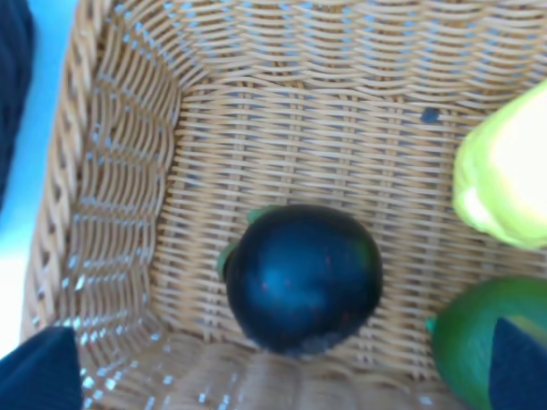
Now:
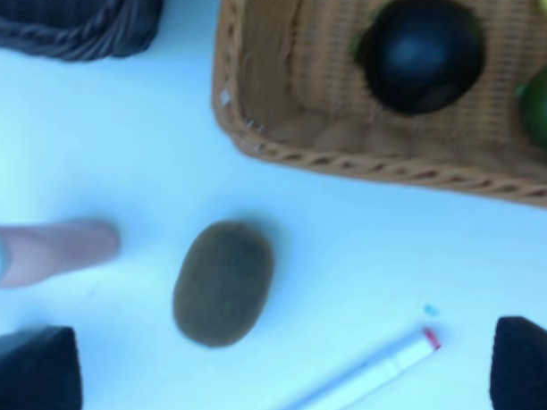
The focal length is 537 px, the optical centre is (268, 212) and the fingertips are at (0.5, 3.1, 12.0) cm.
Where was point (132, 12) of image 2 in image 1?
out of view
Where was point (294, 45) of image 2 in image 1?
[159, 248]
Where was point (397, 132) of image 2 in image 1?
[283, 367]
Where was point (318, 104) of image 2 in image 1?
[189, 322]
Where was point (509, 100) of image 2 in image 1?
[422, 322]
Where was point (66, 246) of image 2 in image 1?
out of view
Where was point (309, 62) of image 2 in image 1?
[178, 270]
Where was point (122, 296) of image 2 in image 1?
out of view
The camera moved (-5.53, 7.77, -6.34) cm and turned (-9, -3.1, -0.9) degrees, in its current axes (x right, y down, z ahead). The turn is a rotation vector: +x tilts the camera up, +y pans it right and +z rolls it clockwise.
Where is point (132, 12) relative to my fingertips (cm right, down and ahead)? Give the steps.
Match in image 1: out of view, so can't triangulate
Depth by eye ≈ 25.5 cm
Right of the camera = (x − centre x) × depth ÷ focal length = (132 − 268) × 25.5 ÷ 537 = -6.5 cm
Down from the camera = (y − centre y) × depth ÷ focal length = (12 − 212) × 25.5 ÷ 537 = -9.5 cm
From the fingertips = (right, down, depth) − fingertips = (-6.5, -9.5, 25.5) − (0.5, 3.1, 12.0) = (-7.0, -12.6, 13.5) cm
Would closing now pinch that exact spot? no
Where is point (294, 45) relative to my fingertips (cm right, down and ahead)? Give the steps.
Match in image 1: (159, 248)
Lens distortion: small
Without the rotation = (159, 248) rotated by (9, 3.1, 0.9) degrees = (189, 162)
Parallax in y = 162 − 45 = 117 px
Pixels from centre = 162 − 212 = -50 px
Depth = (focal length × move down − pixels from centre × move ahead) ÷ parallax = (537 × 7.77 − (-50) × (-6.34)) ÷ 117 = (4172.49 − 317) ÷ 117 = 3855.49 ÷ 117 = 33.0 cm
Right of the camera = (x − centre x) × depth ÷ focal length = (294 − 268) × 33.0 ÷ 537 = 1.6 cm
Down from the camera = (y − centre y) × depth ÷ focal length = (45 − 212) × 33.0 ÷ 537 = -10.3 cm
From the fingertips = (right, down, depth) − fingertips = (1.6, -10.3, 33.0) − (0.5, 3.1, 12.0) = (1.1, -13.4, 21.0) cm
Would closing now pinch that exact spot? no
